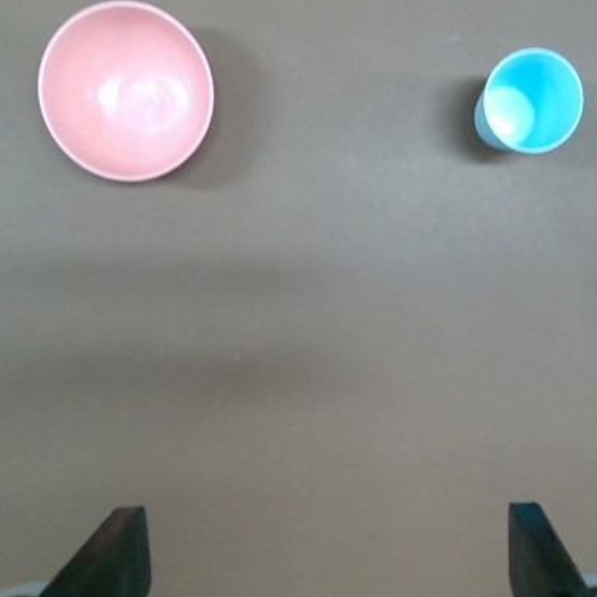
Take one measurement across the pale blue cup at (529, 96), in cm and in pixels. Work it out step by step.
Actual size ≈ 8.4 cm
Edges: (529, 49), (529, 152)
Size in pixels = 152 - 49 = 103 px
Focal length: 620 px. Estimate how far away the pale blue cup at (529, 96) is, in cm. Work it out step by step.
Distance = focal length * actual size / size in pixels = 620 * 8.4 / 103 = 50.6 cm
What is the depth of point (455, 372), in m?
0.57
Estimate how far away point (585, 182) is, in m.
0.55
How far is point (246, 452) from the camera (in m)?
0.56
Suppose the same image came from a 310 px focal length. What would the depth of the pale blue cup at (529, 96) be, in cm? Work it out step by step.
Distance = focal length * actual size / size in pixels = 310 * 8.4 / 103 = 25.3 cm
